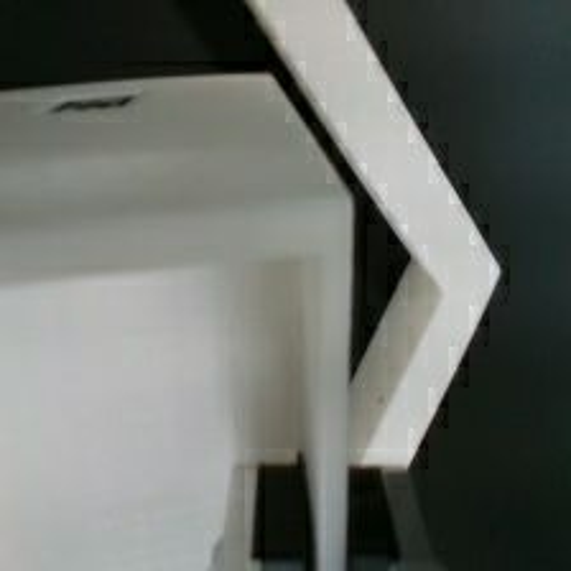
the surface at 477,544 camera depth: 0.241 meters
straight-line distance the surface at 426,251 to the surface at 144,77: 0.121 meters
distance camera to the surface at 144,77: 0.160 meters
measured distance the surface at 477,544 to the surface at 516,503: 0.027 meters
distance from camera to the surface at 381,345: 0.195 meters
